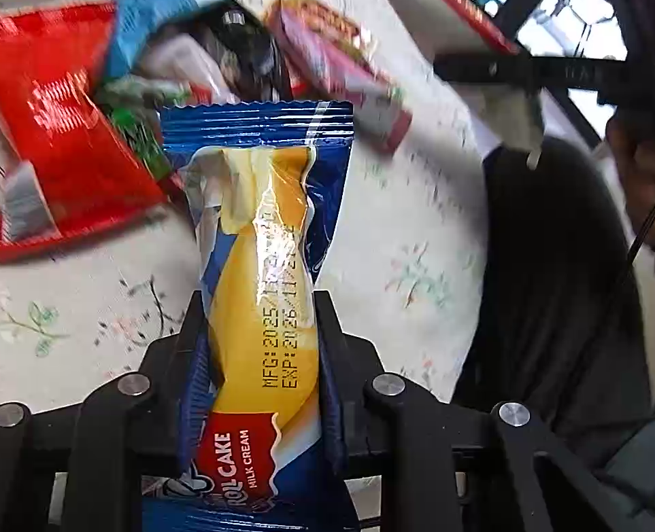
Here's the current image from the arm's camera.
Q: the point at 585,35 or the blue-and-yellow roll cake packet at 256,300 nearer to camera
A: The blue-and-yellow roll cake packet at 256,300 is the nearer one.
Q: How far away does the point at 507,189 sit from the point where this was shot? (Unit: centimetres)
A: The depth is 27.3 cm.
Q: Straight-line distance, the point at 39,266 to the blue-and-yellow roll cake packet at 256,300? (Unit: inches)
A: Close to 3.4 in.
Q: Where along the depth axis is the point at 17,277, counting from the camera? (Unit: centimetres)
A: About 11.6 cm from the camera.
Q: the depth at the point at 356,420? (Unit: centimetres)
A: Roughly 7.8 cm.
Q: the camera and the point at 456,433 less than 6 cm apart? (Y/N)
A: N
